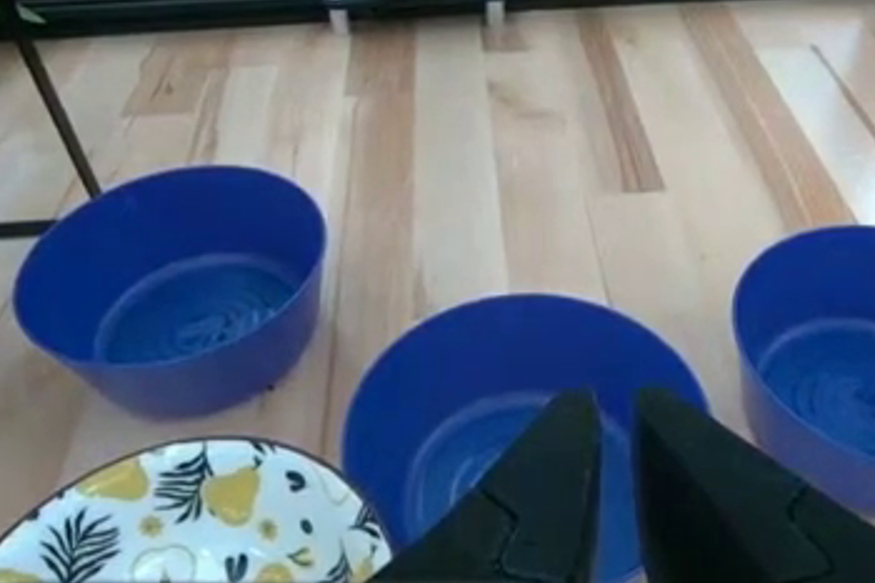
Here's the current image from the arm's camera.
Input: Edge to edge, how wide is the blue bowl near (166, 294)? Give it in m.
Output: For the blue bowl near (166, 294), the width is 0.119 meters.
